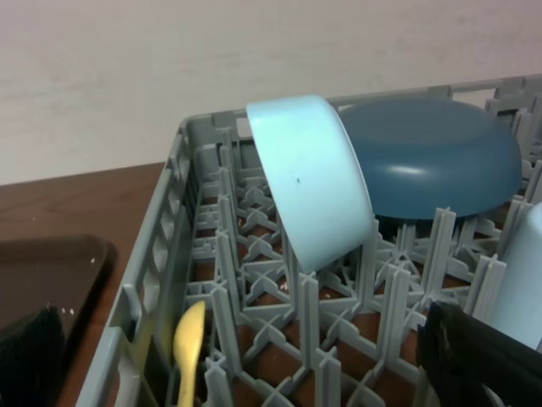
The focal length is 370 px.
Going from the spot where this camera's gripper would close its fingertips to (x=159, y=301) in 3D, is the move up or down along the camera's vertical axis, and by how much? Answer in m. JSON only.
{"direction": "down", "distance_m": 0.034}

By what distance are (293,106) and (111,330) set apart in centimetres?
15.8

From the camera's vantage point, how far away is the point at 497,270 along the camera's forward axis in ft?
0.72

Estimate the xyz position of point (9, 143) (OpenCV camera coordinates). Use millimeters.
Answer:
(-416, -97, 543)

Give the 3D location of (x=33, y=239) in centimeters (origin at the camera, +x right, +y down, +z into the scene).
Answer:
(-29.3, 4.4, 42.4)

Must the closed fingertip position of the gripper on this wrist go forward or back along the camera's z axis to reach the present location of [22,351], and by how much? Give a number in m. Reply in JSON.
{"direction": "back", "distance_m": 0.021}

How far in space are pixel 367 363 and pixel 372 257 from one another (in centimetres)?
7.5

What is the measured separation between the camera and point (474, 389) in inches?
3.28

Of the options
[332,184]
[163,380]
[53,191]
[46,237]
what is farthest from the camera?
[53,191]

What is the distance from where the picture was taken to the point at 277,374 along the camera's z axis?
0.27 meters

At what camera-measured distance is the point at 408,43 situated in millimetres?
578

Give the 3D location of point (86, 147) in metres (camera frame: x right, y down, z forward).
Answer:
(-0.299, -0.091, 0.567)

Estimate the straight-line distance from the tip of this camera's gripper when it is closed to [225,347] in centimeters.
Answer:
15.8

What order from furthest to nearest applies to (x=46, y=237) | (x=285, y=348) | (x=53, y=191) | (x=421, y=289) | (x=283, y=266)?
(x=53, y=191)
(x=46, y=237)
(x=283, y=266)
(x=421, y=289)
(x=285, y=348)

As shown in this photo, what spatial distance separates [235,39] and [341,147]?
0.40 metres

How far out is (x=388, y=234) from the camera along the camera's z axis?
37.1 centimetres

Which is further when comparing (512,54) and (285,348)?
(512,54)

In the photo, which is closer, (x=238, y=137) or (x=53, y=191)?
(x=238, y=137)

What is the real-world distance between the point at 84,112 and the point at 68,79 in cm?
5.1

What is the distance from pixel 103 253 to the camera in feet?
1.30

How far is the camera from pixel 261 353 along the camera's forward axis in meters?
0.28

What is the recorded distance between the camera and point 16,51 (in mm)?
484

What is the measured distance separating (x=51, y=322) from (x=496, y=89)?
22.55 inches

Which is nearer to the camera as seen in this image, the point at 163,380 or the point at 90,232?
the point at 163,380

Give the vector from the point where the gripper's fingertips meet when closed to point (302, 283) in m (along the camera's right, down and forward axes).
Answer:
(0.027, 0.012, 0.121)

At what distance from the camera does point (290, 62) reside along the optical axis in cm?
56.2

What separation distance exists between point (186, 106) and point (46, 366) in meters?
0.52
